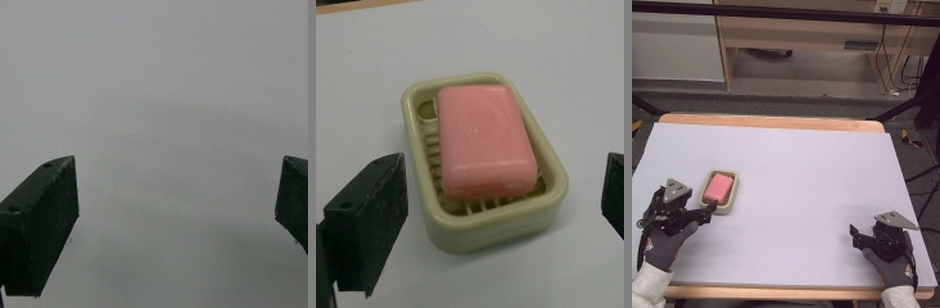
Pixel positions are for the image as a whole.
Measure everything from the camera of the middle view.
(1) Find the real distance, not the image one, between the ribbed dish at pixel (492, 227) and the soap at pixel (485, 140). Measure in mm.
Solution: Roughly 49 millimeters.
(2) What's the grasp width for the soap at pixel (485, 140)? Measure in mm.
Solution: Roughly 53 millimeters.
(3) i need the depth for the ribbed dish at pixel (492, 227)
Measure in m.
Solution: Roughly 0.150 meters.
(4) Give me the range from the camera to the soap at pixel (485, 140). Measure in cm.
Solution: Roughly 16.1 centimeters.
